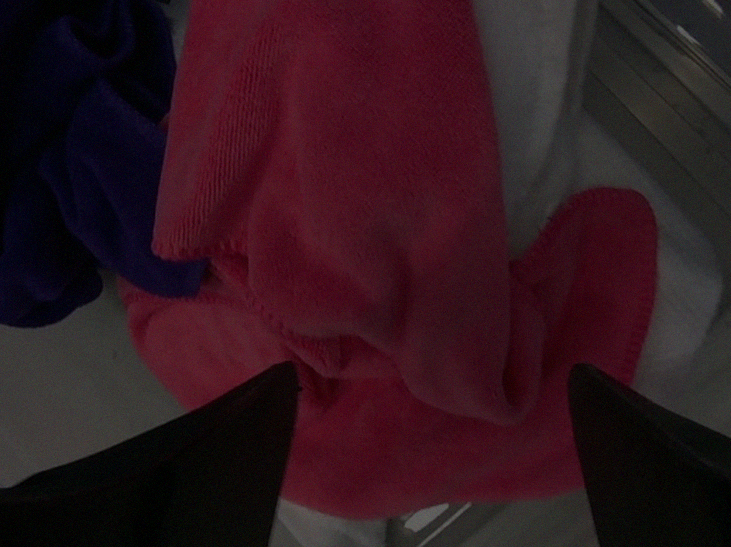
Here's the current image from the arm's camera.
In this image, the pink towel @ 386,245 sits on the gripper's left.
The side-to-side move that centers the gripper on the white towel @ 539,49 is 0.03 m right.
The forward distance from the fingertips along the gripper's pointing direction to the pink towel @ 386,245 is 0.03 m.
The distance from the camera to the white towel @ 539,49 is 0.16 m.
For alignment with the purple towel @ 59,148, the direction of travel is left.
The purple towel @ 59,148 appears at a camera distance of 0.20 m.
